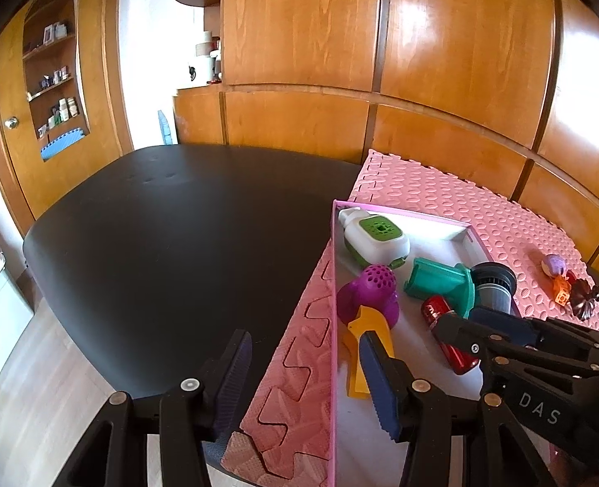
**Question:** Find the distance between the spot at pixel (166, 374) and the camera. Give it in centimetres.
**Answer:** 17.4 cm

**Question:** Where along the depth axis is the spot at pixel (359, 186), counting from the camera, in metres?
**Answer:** 0.387 m

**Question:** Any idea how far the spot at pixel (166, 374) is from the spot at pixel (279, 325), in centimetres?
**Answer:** 10.9 cm

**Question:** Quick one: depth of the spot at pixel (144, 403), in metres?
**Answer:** 0.063 m

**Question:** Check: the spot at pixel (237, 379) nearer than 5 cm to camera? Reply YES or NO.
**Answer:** NO

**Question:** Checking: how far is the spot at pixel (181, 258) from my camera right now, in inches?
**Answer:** 11.3 in

